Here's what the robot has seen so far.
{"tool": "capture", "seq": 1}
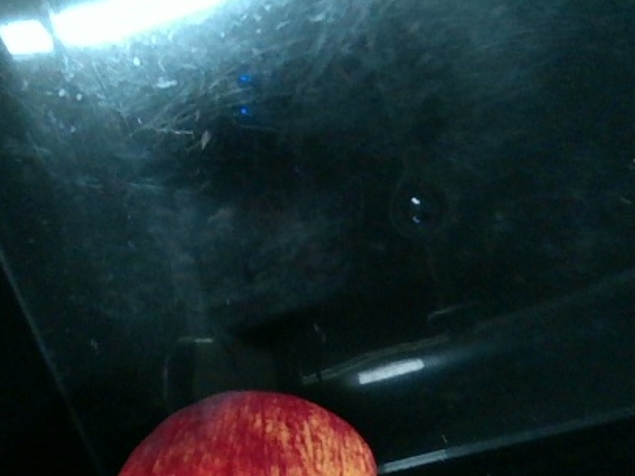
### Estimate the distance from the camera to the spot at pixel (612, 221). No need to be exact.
Approximately 23 cm.

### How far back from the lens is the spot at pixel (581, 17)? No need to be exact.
The spot at pixel (581, 17) sits about 20 cm away.

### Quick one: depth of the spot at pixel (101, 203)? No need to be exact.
Estimated at 21 cm.

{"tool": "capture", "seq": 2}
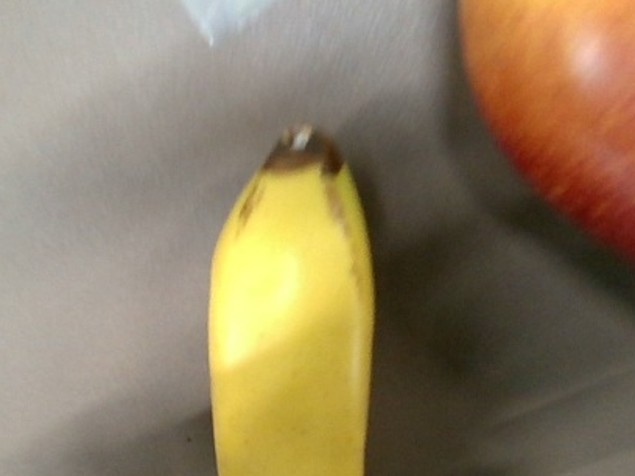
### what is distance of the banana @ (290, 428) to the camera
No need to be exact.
Roughly 12 cm from the viewpoint.

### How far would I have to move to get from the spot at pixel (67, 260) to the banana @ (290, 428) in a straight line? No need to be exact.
Around 7 cm, point to point.

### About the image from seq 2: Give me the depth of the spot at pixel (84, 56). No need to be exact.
Maybe 14 cm.

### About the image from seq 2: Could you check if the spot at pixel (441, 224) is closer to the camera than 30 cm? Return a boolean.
True

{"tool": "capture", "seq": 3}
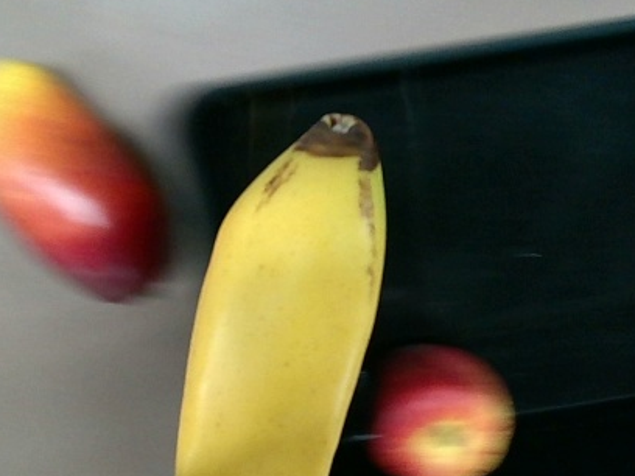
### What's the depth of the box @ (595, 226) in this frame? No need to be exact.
Looks like 34 cm.

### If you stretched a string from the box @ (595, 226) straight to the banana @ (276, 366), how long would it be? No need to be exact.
Around 27 cm.

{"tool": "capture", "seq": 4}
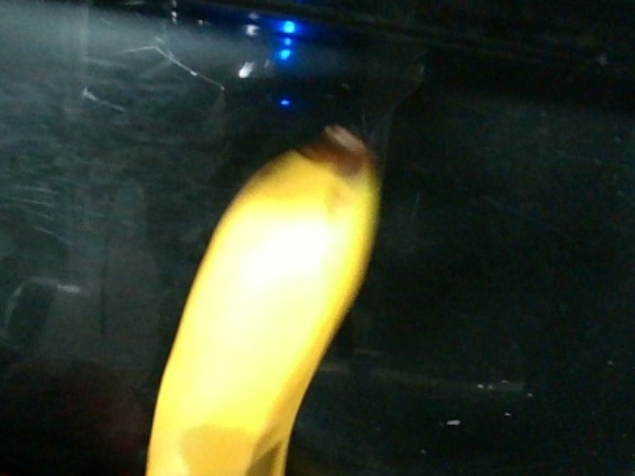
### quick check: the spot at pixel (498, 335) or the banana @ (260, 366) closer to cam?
The banana @ (260, 366).

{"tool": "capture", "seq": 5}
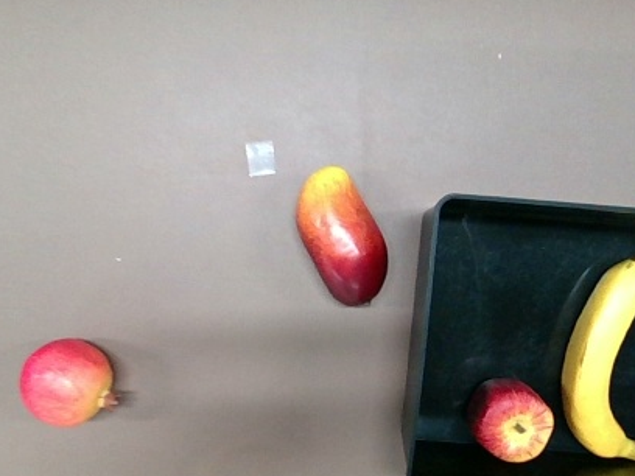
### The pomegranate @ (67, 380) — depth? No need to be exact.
The pomegranate @ (67, 380) sits about 50 cm away.

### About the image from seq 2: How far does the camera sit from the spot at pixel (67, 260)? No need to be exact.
Roughly 15 cm from the viewpoint.

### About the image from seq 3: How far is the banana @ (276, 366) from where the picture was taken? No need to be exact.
12 cm or so.

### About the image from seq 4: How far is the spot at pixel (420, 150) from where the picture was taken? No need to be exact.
Around 16 cm.

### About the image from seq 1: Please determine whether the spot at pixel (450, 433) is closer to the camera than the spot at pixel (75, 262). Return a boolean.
False

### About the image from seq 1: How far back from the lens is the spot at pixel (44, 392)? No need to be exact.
Its depth is about 22 cm.

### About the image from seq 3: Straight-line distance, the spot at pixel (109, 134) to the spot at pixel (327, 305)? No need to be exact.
Roughly 21 cm in a straight line.

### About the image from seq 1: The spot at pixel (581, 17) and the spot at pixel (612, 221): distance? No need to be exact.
That's roughly 7 cm.

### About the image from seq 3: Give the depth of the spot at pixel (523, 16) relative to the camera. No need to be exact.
It's about 30 cm away.

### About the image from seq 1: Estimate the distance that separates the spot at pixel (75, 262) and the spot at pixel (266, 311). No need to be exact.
7 cm or so.

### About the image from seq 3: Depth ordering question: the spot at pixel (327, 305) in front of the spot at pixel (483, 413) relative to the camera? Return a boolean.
True

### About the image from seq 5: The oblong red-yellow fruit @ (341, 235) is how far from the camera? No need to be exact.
Estimated at 51 cm.

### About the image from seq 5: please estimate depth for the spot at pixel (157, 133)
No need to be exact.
The spot at pixel (157, 133) sits about 55 cm away.

